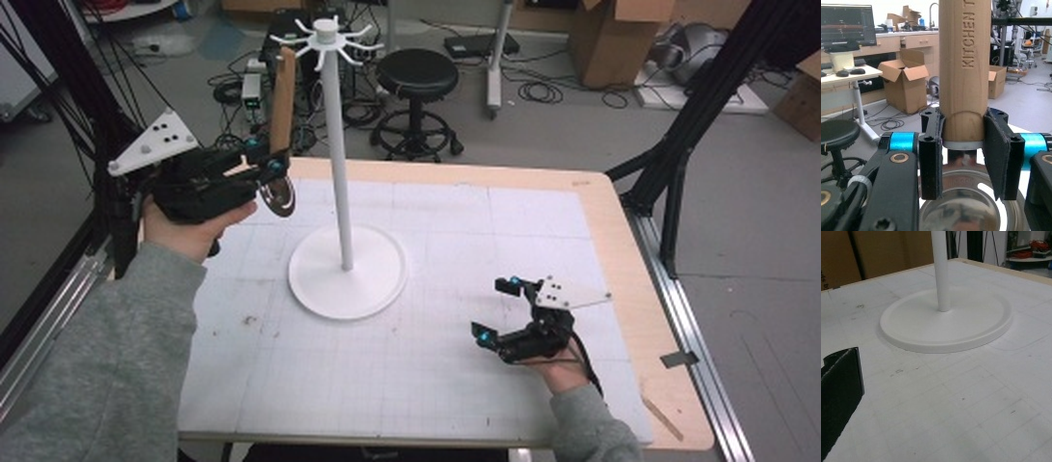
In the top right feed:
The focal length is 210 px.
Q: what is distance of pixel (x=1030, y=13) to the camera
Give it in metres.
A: Depth: 4.296 metres.
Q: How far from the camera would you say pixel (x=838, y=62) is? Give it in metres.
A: 1.564 metres from the camera.
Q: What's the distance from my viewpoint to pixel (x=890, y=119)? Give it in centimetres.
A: 231.1 centimetres.
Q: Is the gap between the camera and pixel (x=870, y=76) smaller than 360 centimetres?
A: yes
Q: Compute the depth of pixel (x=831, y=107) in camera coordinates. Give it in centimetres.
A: That's 191.1 centimetres.
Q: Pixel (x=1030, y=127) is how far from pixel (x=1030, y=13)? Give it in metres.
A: Roughly 3.290 metres.
